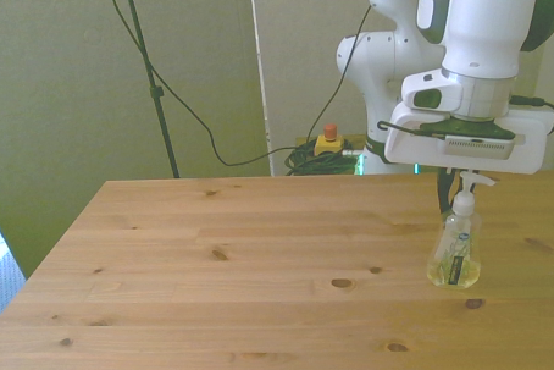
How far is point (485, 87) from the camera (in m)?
0.527
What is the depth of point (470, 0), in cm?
49.4
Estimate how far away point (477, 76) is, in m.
0.523
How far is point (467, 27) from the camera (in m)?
0.506
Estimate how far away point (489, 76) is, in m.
0.521
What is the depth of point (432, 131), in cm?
59.1
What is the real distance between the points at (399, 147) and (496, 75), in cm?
14.0
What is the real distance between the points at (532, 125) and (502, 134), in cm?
3.5
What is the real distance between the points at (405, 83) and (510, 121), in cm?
13.2
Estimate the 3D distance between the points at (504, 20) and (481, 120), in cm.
11.4
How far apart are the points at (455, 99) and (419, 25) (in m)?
0.120
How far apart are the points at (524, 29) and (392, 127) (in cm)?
17.4
